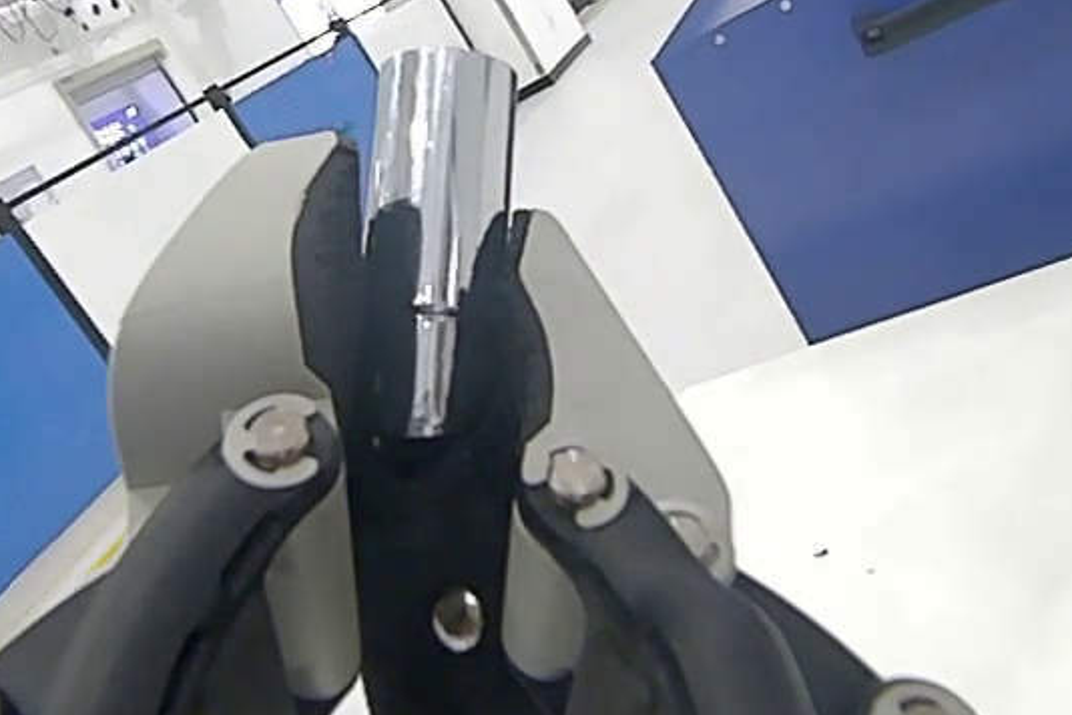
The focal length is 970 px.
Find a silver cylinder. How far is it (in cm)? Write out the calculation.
Pixel: (442, 107)
Edges: (414, 436), (451, 48)
Span in the image = √((451 − 414)² + (436 − 48)²) = 390 px
True span ≈ 5.0 cm
Distance = focal length × true span / span in the image = 970 × 5.0 / 390 = 12.4 cm
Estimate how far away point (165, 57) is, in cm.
687.9
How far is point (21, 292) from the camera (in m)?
3.670
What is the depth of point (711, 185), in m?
3.056
